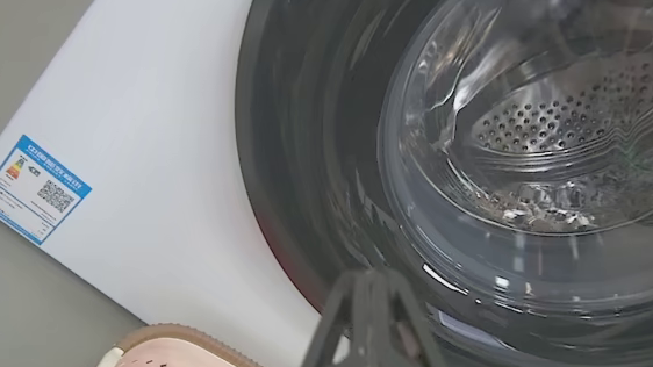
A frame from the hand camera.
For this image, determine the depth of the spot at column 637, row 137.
39.4 cm
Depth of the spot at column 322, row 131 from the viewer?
39.3 cm
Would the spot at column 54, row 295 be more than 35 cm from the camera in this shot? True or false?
True
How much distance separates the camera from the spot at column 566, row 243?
45.3 cm
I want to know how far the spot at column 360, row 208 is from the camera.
42.8 cm
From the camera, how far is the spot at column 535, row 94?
39.6 cm
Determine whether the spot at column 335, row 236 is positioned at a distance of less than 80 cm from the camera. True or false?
True
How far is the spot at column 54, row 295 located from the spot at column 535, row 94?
46.6 cm
